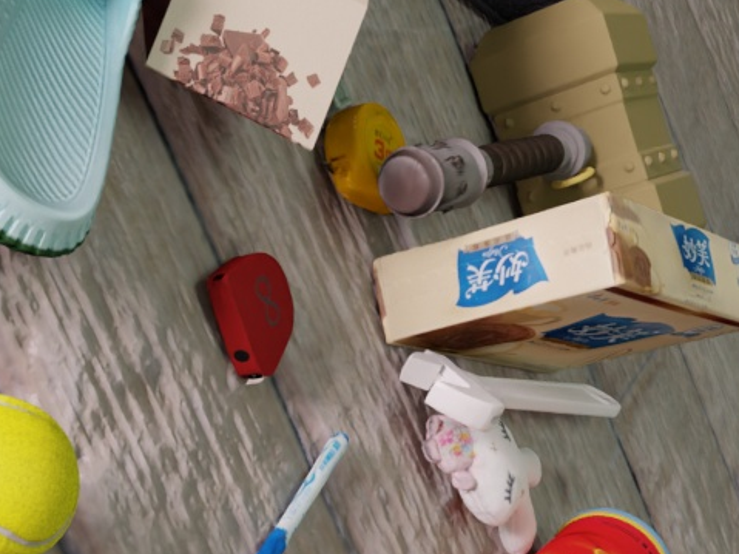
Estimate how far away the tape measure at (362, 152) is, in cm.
82.4
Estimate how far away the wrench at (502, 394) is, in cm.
89.5
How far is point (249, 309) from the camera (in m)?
0.71
